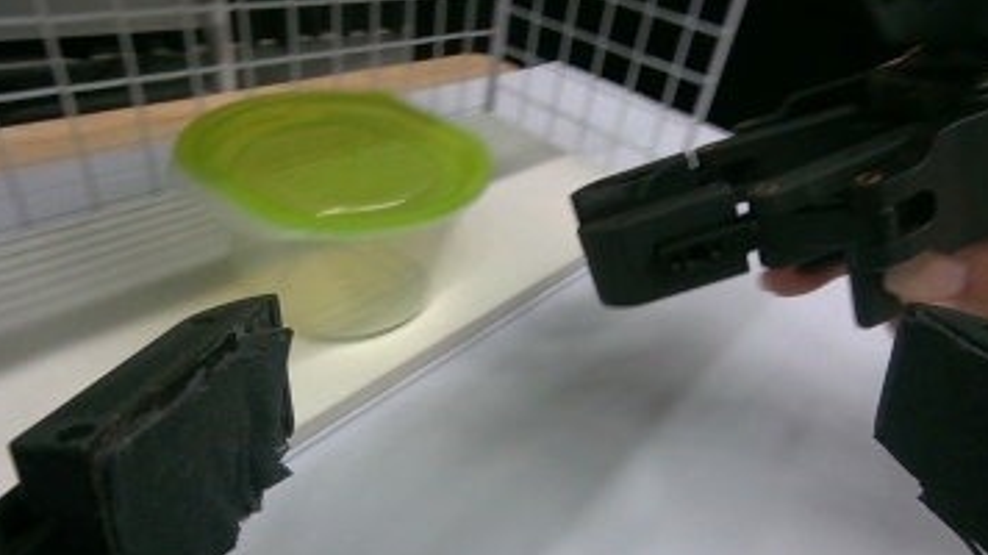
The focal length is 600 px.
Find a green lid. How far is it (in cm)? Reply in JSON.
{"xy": [334, 162], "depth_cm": 21.9}
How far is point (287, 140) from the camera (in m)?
0.223
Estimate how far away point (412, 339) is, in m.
0.239
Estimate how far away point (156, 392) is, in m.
0.061
